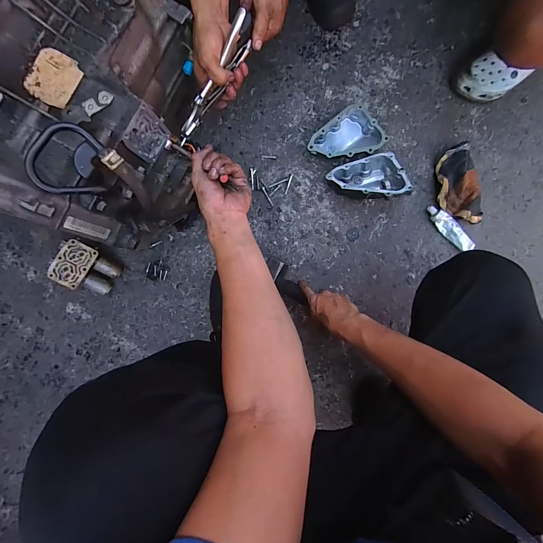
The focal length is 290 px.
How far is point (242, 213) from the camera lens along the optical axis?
413 mm

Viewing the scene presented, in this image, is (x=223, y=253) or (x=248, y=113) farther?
(x=248, y=113)

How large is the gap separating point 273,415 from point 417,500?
21.7 centimetres

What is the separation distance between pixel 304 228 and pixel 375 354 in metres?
0.35

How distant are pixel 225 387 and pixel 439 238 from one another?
598 millimetres

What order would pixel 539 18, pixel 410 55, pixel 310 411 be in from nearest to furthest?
pixel 310 411
pixel 539 18
pixel 410 55

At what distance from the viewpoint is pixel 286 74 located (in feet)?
2.19

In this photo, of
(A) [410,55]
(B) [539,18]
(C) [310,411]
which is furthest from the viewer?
(A) [410,55]

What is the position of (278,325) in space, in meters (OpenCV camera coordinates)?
(0.008, 0.060, 0.331)

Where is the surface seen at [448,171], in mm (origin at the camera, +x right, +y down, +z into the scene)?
(396, -225, 635)

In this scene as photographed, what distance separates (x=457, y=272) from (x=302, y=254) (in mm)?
325

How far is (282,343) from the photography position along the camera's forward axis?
320 mm

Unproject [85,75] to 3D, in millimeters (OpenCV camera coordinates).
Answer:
(-241, -254, 362)

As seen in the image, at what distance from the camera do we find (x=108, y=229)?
16.58 inches

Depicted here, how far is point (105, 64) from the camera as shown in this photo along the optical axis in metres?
0.38

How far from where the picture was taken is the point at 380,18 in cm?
64.5

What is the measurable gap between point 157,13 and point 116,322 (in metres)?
0.62

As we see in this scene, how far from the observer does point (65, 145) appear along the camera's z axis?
35.6 centimetres

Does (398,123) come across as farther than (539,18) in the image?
Yes

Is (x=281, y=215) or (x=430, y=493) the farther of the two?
(x=281, y=215)

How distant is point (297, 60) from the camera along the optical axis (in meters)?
0.66

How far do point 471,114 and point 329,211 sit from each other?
38.7 centimetres

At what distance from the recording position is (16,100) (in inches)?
12.67
